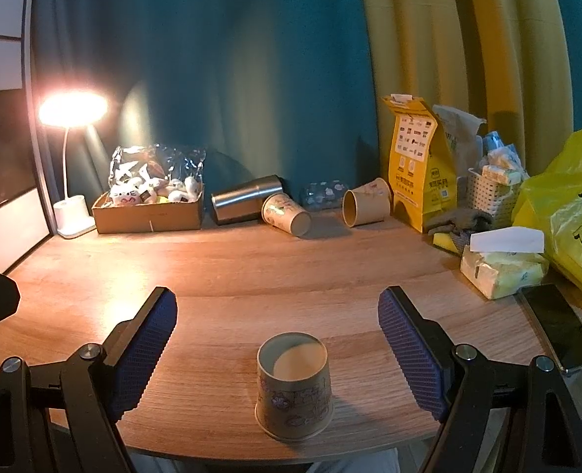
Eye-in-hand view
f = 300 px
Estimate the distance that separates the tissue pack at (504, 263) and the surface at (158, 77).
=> 0.735 m
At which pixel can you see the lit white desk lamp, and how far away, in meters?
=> (72, 216), 0.592 m
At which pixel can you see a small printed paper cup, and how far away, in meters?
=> (294, 386), 0.195 m
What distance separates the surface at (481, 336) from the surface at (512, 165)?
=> 0.308 m
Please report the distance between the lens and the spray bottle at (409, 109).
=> I can't tell, because I don't see any spray bottle.
